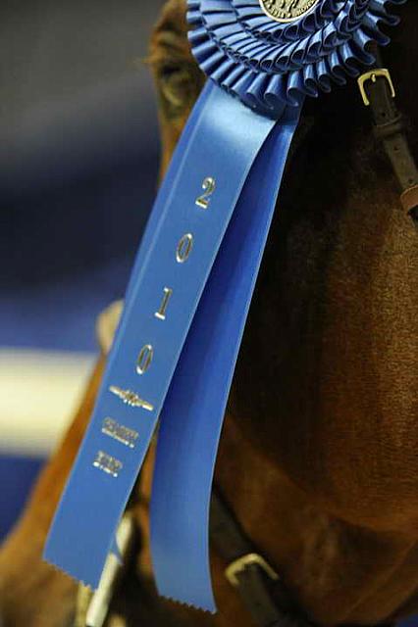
The longest visible dimension of the blue ribbon loop located at (210, 386) is 27.5 cm.
The bridle buckle located at (244, 564) and the blue ribbon loop located at (210, 386) are 13.1 cm apart.
The width across the bridle buckle located at (244, 564) works out to 2.7 cm.
Width-wise, the blue ribbon loop located at (210, 386) comes in at 4.1 cm.
